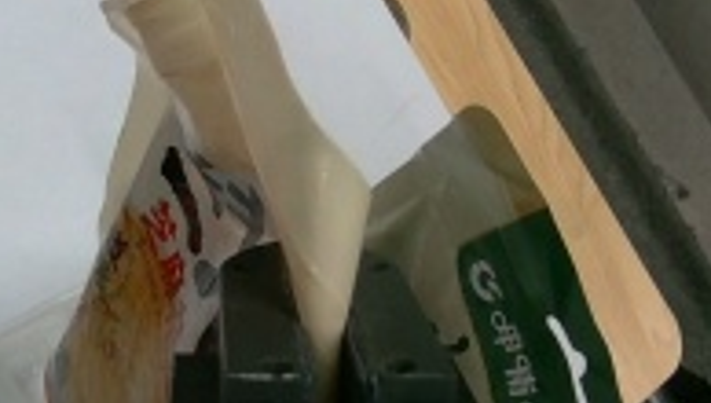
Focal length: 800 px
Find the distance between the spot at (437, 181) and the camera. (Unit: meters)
0.218 m
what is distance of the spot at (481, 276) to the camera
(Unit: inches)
8.4 in
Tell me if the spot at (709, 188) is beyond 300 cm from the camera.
No
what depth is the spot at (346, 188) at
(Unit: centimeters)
9.1 cm
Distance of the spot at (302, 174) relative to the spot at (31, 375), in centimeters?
22.0 cm
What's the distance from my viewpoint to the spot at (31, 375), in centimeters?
26.9 cm
